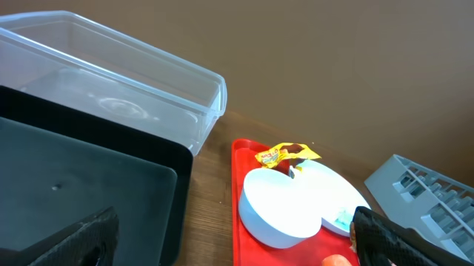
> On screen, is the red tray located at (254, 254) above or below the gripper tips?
below
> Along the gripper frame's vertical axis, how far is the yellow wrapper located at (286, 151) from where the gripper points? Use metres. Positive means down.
0.148
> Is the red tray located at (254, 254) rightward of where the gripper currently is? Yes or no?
yes
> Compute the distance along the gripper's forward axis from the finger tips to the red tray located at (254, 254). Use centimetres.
12.5
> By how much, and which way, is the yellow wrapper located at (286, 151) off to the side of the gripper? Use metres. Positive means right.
0.090
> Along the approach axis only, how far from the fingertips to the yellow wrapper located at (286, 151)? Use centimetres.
30.7
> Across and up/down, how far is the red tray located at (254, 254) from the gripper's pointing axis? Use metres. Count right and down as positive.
[0.021, 0.187]
